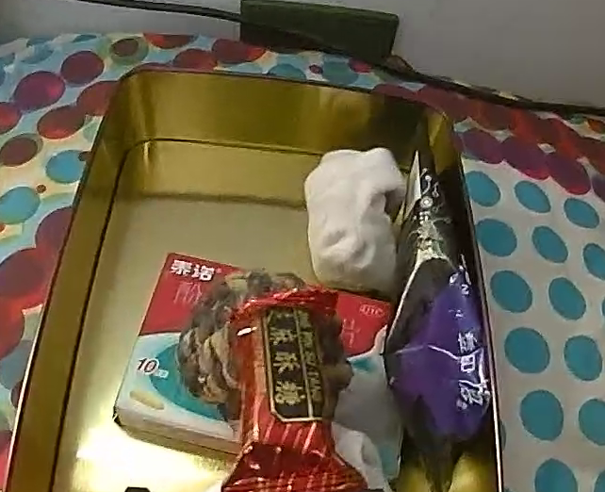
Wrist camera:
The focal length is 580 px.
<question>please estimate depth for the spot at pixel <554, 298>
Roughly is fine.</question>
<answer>0.28 m</answer>
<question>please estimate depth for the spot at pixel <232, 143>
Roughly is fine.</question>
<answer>0.29 m</answer>
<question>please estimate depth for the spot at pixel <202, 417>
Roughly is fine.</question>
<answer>0.19 m</answer>
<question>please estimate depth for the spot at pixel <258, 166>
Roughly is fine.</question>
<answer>0.29 m</answer>
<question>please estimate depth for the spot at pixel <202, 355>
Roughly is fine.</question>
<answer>0.17 m</answer>
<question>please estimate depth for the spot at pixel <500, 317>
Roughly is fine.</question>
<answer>0.27 m</answer>
